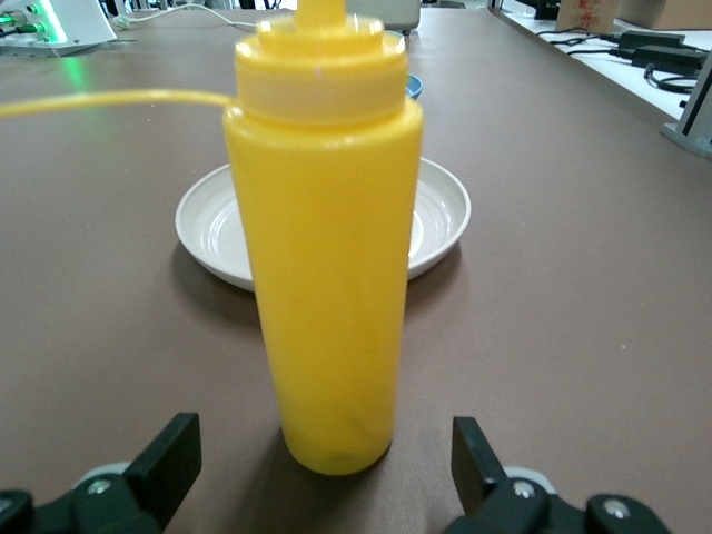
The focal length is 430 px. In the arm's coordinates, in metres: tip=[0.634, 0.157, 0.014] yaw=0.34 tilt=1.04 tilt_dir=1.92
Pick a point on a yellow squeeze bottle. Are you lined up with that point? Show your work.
Yellow squeeze bottle: pixel (323, 125)
Spot straight below the gripper: (330, 425)
Offset right in the picture ≈ 0.006 m
Offset up in the picture ≈ -0.011 m (as if seen from straight overhead; perspective puts the point's pixel above the landing spot)
Picture right, in the arm's axes = (cos(yaw), sin(yaw)) = (cos(0.34), sin(0.34)) = (0.943, 0.333)
Picture up, in the arm's axes = (-sin(yaw), cos(yaw)) = (-0.333, 0.943)
Move = offset right × picture right + offset up × picture up = 0.006 × (0.943, 0.333) + (-0.011) × (-0.333, 0.943) = (0.009, -0.008) m
Goal = tip + move = (0.634, 0.157) + (0.009, -0.008) = (0.643, 0.149) m
Length of the move = √(0.009² + (-0.008)²) = 0.012 m
Lined up (within 0.02 m)? 0.012 < 0.02, so yes
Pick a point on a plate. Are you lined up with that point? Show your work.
Plate: pixel (208, 225)
Spot straight below the gripper: (330, 425)
Offset right in the picture ≈ -0.090 m
Offset up in the picture ≈ 0.159 m
Picture right, in the arm's axes = (cos(yaw), sin(yaw)) = (cos(0.34), sin(0.34)) = (0.943, 0.333)
Picture up, in the arm's axes = (-sin(yaw), cos(yaw)) = (-0.333, 0.943)
Move = offset right × picture right + offset up × picture up = -0.090 × (0.943, 0.333) + 0.159 × (-0.333, 0.943) = (-0.138, 0.120) m
Goal = tip + move = (0.634, 0.157) + (-0.138, 0.120) = (0.496, 0.277) m
Length of the move = √((-0.138)² + 0.120²) = 0.183 m
Lined up (within 0.02 m)? 0.183 ≥ 0.02, so no
